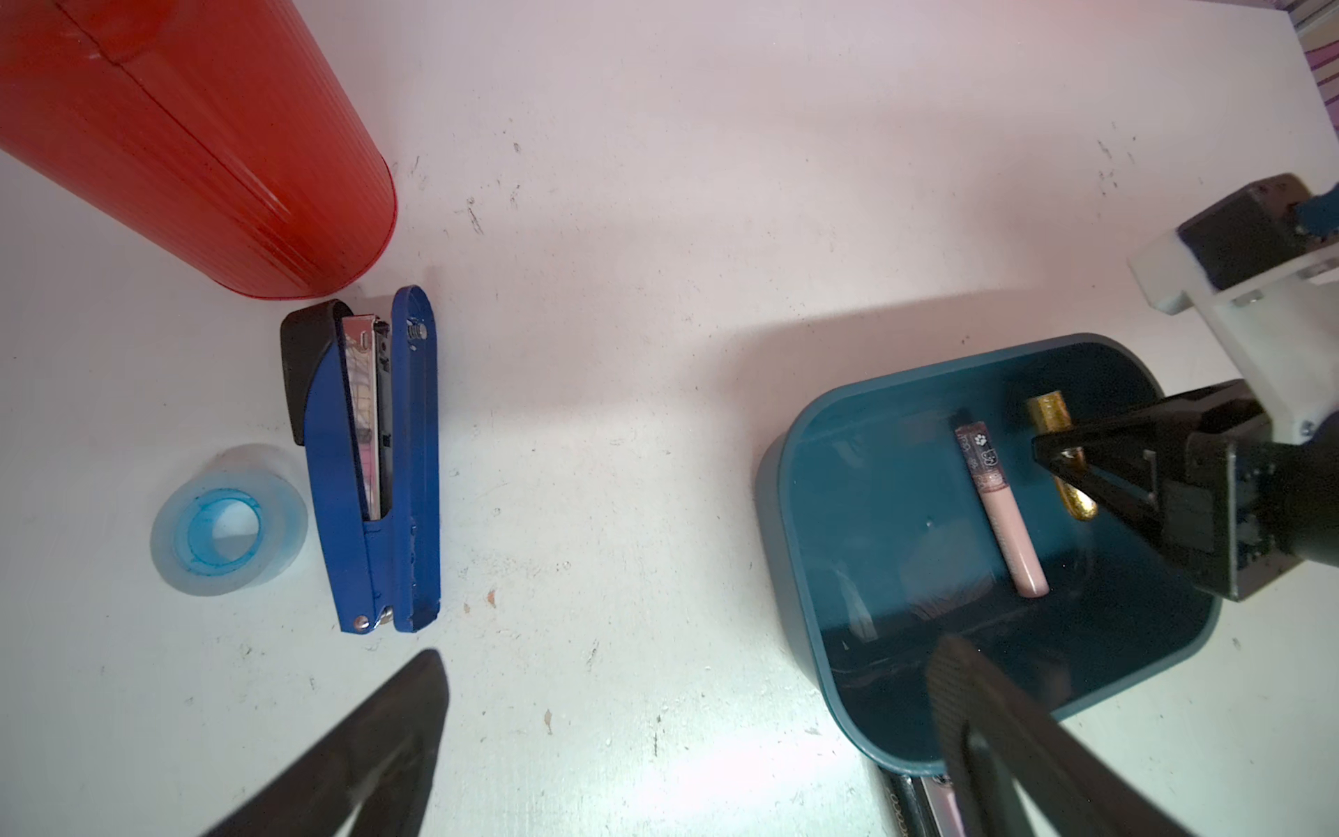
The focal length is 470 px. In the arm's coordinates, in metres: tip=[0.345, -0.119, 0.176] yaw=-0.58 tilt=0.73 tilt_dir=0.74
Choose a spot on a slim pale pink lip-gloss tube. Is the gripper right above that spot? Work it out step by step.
Slim pale pink lip-gloss tube: pixel (1000, 507)
Going straight down, the gripper lands at: (604, 587)
Error right in the picture ≈ 0.244 m
Error up in the picture ≈ 0.040 m
Picture right, in the arm's axes = (cos(yaw), sin(yaw)) = (cos(-0.58), sin(-0.58)) = (0.836, -0.548)
Picture up, in the arm's axes = (-sin(yaw), cos(yaw)) = (0.548, 0.836)
Move = error right × picture right + error up × picture up = 0.244 × (0.836, -0.548) + 0.040 × (0.548, 0.836) = (0.226, -0.100) m
Goal = tip + move = (0.345, -0.119) + (0.226, -0.100) = (0.571, -0.219) m
Distance to move = √(0.226² + (-0.100)²) = 0.247 m
Lined up (within 0.02 m)? 0.247 ≥ 0.02, so no
